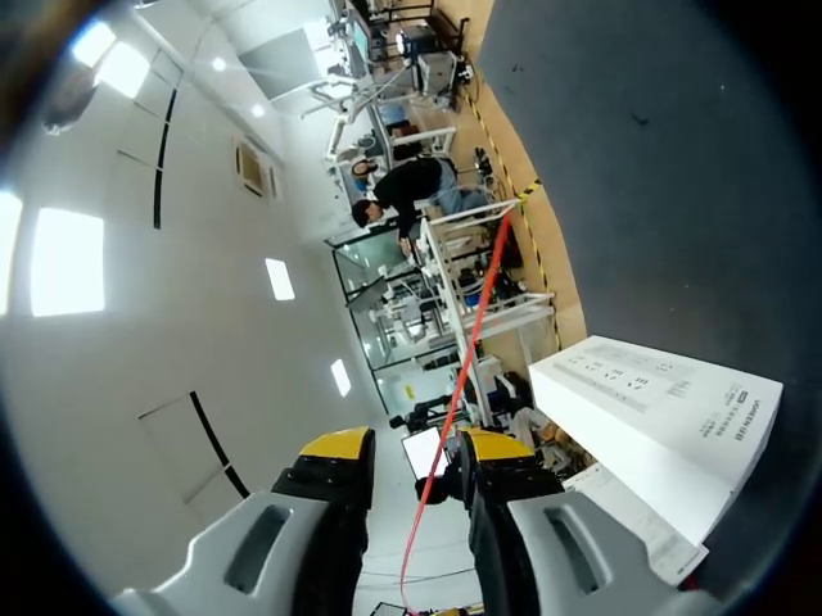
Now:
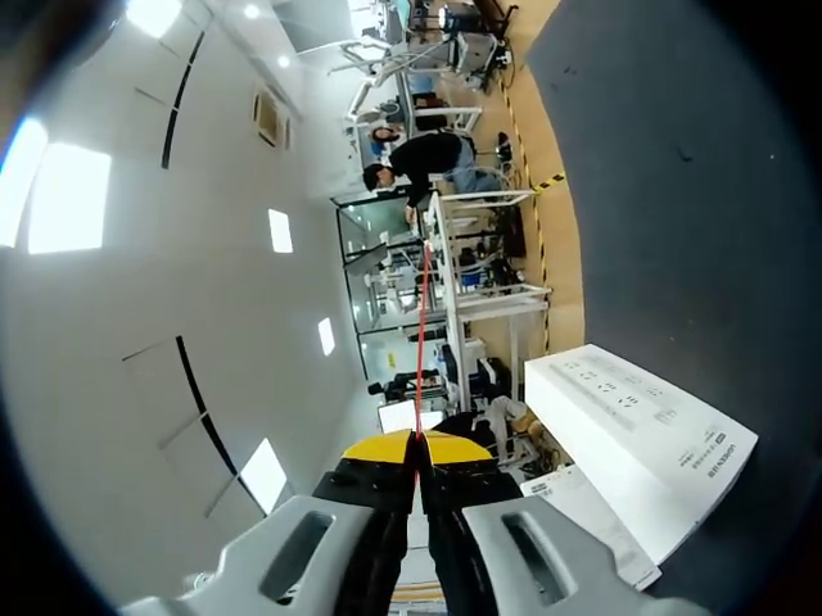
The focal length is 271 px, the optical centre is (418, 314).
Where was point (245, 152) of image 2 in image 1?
[234, 204]
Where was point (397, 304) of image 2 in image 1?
[406, 335]
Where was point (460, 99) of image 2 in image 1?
[433, 122]
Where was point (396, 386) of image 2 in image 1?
[417, 416]
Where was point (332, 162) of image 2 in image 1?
[319, 204]
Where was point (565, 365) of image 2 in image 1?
[569, 361]
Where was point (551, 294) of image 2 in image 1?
[555, 298]
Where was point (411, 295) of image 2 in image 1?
[418, 325]
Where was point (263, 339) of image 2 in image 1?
[278, 387]
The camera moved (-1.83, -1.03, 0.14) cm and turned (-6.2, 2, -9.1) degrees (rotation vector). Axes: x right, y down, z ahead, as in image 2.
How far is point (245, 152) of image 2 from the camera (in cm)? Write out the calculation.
Same point in image 1: (234, 204)
Lens distortion: too large to triangulate
Depth ~ 224.9 cm
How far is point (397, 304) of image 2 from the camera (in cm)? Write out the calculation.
Same point in image 1: (406, 335)
Lens distortion: small
Corrected for the turn = (406, 335) rotated by (6.2, -2, 9.1) degrees = (396, 303)
Disparity in x = 396 - 397 = -1 px, too small to triangulate
Depth ~ 313.4 cm
